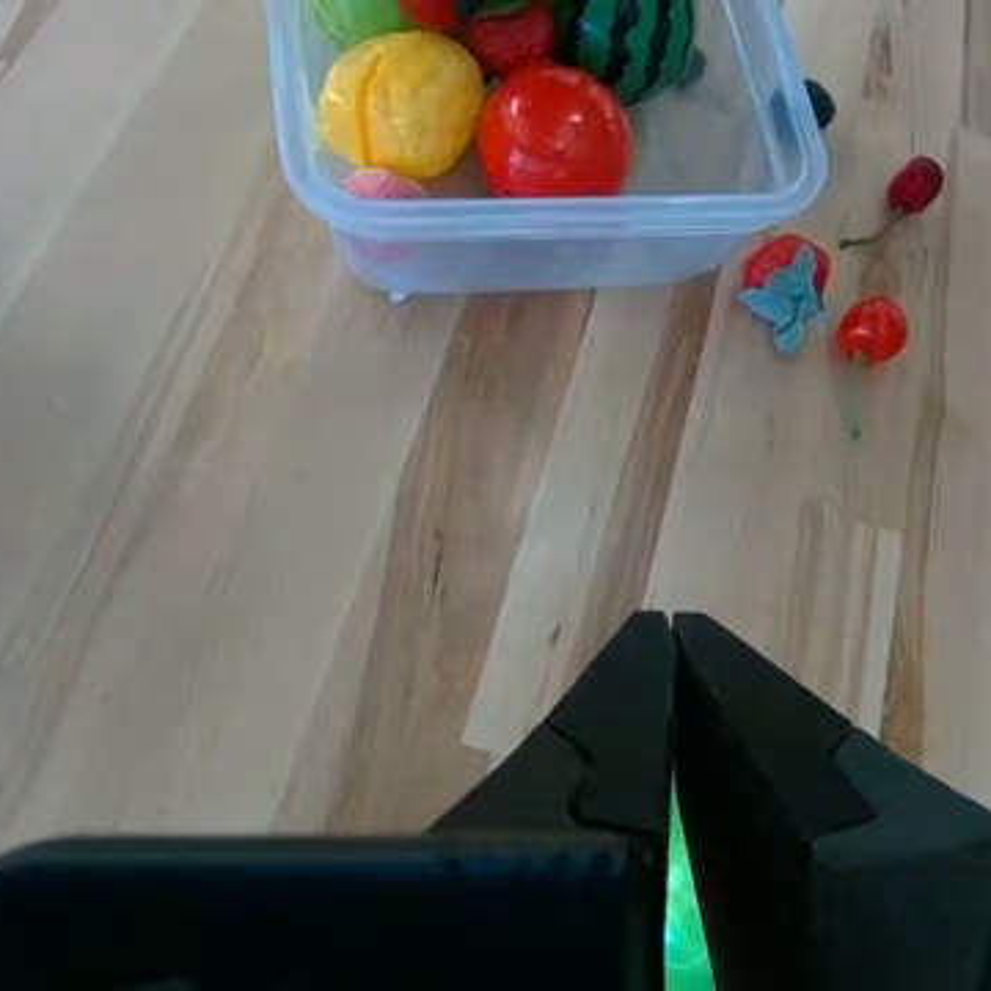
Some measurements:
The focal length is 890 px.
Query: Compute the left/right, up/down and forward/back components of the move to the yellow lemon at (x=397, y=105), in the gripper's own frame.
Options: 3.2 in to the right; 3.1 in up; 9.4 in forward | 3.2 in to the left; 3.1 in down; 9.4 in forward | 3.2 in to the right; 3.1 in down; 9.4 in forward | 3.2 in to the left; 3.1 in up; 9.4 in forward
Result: 3.2 in to the left; 3.1 in up; 9.4 in forward
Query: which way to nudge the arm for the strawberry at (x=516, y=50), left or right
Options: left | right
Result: left
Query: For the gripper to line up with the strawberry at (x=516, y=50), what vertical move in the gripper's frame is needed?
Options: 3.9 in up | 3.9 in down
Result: 3.9 in up
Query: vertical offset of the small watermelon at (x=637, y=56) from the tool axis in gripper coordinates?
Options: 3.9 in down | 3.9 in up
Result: 3.9 in up
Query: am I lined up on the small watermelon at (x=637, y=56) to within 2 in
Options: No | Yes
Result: No
